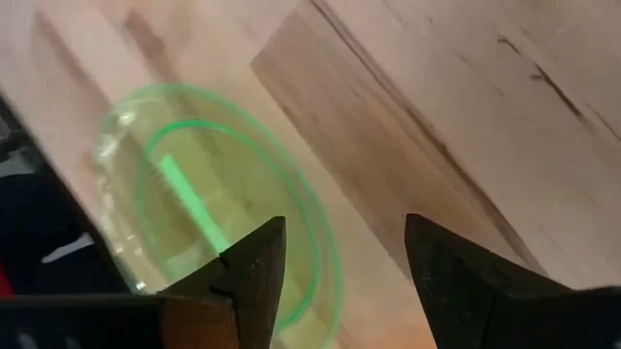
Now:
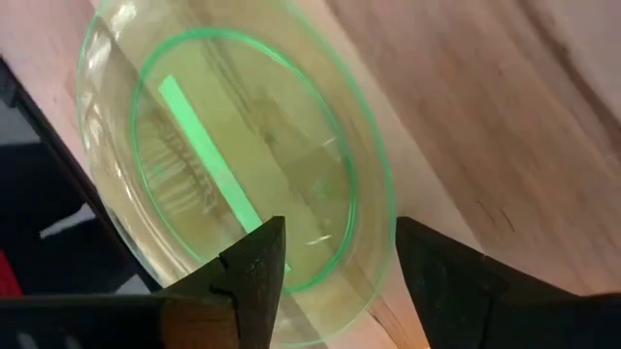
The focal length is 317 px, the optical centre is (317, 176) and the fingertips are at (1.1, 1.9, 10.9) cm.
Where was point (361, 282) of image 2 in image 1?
[325, 315]
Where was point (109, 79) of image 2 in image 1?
[119, 155]
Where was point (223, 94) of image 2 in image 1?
[210, 169]
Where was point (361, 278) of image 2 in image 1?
[325, 311]
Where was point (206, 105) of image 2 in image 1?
[197, 177]
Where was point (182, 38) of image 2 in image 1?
[177, 125]
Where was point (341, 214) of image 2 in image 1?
[307, 262]
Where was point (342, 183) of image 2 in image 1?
[304, 238]
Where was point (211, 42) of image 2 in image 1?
[199, 130]
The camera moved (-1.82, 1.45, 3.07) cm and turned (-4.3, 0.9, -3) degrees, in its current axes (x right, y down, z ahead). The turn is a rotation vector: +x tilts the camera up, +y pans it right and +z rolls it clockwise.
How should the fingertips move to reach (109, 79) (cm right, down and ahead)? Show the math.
Same point in image 1: (119, 155)
Lens distortion: small
Corrected for the turn = (119, 155) rotated by (4.3, -0.9, 3) degrees = (112, 120)
Shift in y = 120 - 79 = 41 px
Pixels from centre = 120 - 176 = -56 px
Depth = (focal length * move down - pixels from centre * move ahead) / shift = (317 * 1.45 - (-56) * 3.07) / 41 = (459.65 - (-171.92)) / 41 = 631.57 / 41 = 15.4 cm
Right of the camera ~ -10.3 cm
Down from the camera ~ -4.7 cm
From the fingertips = (right, down, depth) - fingertips = (-10.3, -4.7, 15.4) - (1.1, 1.9, 10.9) = (-11.4, -6.6, 4.5) cm
Is that point where the fingertips would close? no
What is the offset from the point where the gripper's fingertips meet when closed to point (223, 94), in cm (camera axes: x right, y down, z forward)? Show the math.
Same point in image 1: (210, 169)
Lens distortion: small
Corrected for the turn = (210, 169) rotated by (4.3, -0.9, 3) degrees = (205, 139)
Shift in y = 139 - 94 = 45 px
Pixels from centre = 139 - 176 = -37 px
Depth = (focal length * move down - pixels from centre * move ahead) / shift = (317 * 1.45 - (-37) * 3.07) / 45 = (459.65 - (-113.59)) / 45 = 573.24 / 45 = 12.7 cm
Right of the camera = (x - centre x) * depth / focal length = (223 - 317) * 12.7 / 317 = -3.8 cm
Down from the camera = (y - centre y) * depth / focal length = (94 - 176) * 12.7 / 317 = -3.3 cm
From the fingertips = (right, down, depth) - fingertips = (-3.8, -3.3, 12.7) - (1.1, 1.9, 10.9) = (-4.9, -5.2, 1.8) cm
Is that point where the fingertips would close? no
